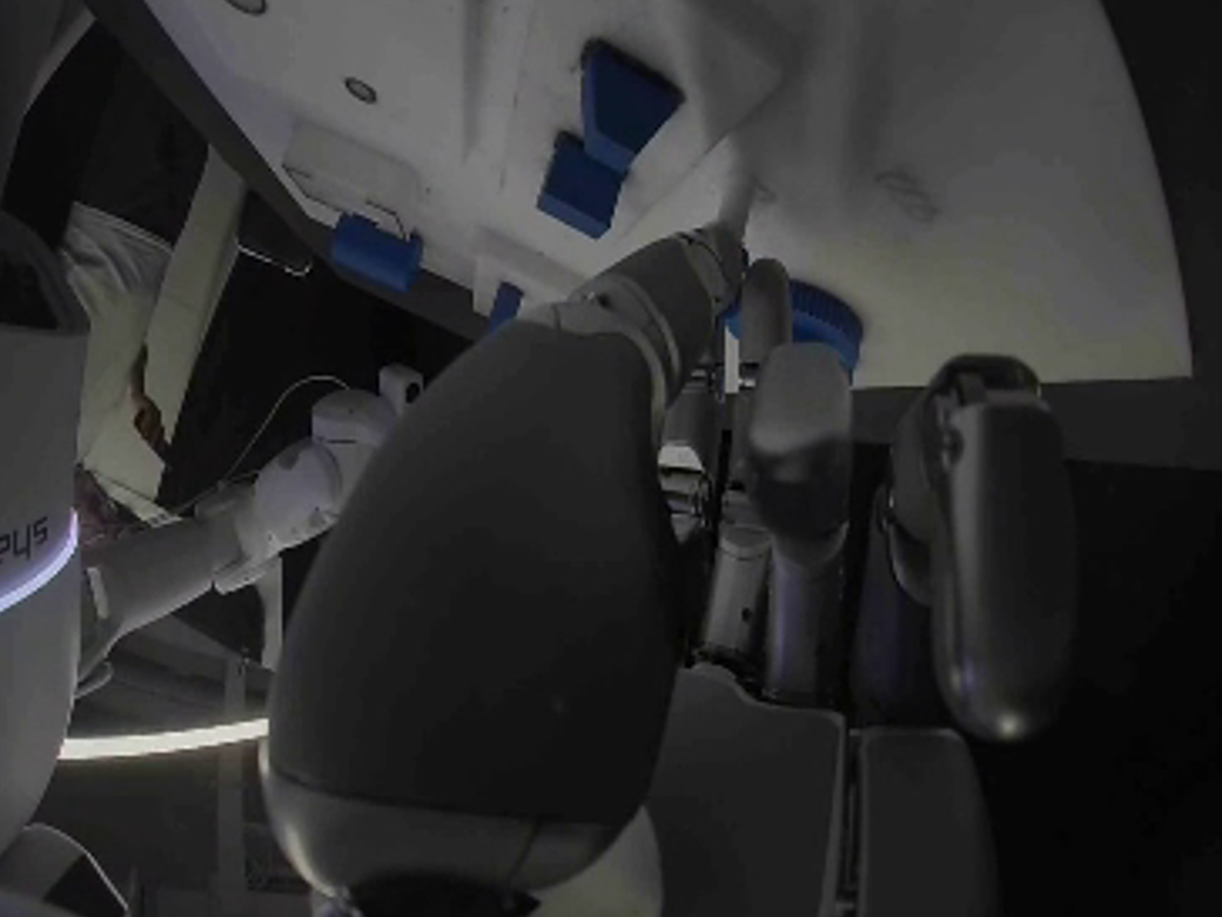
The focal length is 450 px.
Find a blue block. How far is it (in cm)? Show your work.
Position in the image: (629, 105)
Edges: (581, 90), (653, 133)
Apparent span = √((653 − 581)² + (133 − 90)²) = 84 px
Actual span ≈ 1.6 cm
Depth = focal length × actual span ÷ apparent span = 450 × 1.6 ÷ 84 = 8.6 cm
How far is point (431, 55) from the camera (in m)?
0.101
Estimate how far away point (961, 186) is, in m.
0.079
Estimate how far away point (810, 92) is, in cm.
8.1
